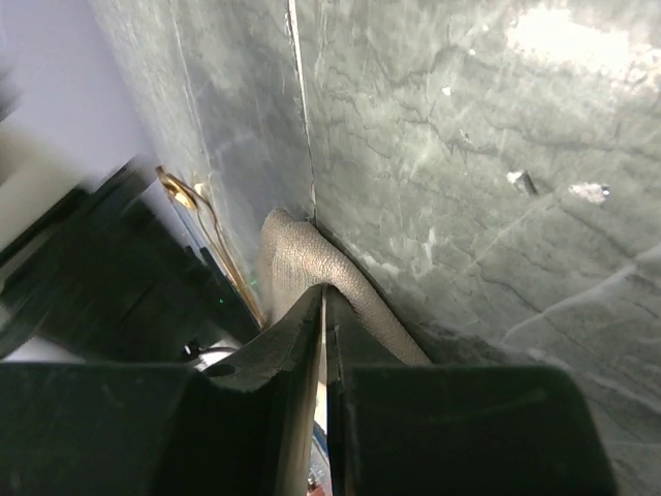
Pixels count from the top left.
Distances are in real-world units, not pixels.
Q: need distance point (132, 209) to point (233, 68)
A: Close to 6.5 centimetres.
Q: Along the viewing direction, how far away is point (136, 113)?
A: Close to 59.6 centimetres.
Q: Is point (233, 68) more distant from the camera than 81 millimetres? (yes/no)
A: Yes.
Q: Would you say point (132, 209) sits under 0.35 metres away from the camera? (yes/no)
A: Yes.
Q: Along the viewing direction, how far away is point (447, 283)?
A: Depth: 9.4 centimetres.
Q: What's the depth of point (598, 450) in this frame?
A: I'd estimate 3.0 centimetres.
